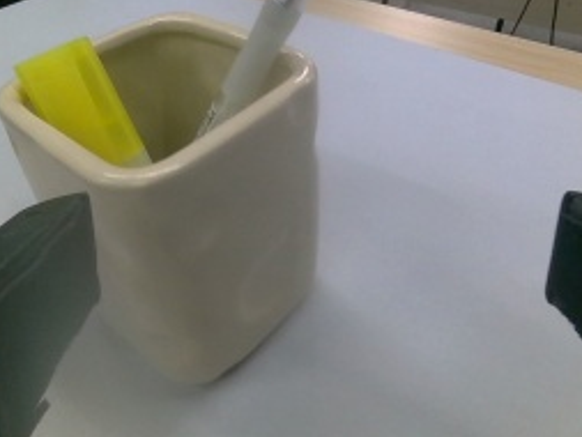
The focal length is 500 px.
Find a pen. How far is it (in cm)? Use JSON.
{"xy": [258, 47], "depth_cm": 15.5}
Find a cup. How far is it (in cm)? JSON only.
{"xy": [185, 205], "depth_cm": 12.8}
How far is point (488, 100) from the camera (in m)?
0.326
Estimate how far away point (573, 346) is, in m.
0.193
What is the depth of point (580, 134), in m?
0.295
